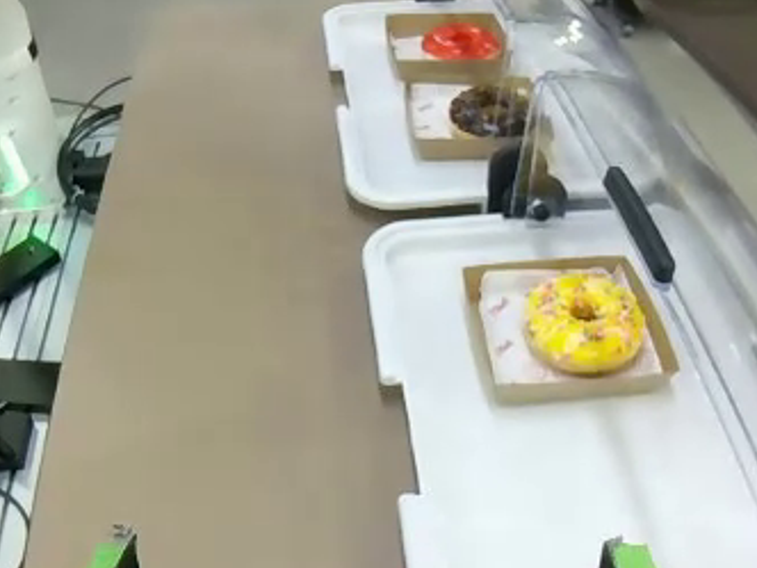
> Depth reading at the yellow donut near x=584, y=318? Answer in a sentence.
Relative to the camera, the yellow donut near x=584, y=318 sits at a depth of 61.6 centimetres.
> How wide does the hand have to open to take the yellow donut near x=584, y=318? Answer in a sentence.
The width across the yellow donut near x=584, y=318 works out to 9.1 centimetres.
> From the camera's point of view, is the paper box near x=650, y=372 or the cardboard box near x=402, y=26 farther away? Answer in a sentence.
From the camera's viewpoint, the farther of the cardboard box near x=402, y=26 and the paper box near x=650, y=372 is the cardboard box.
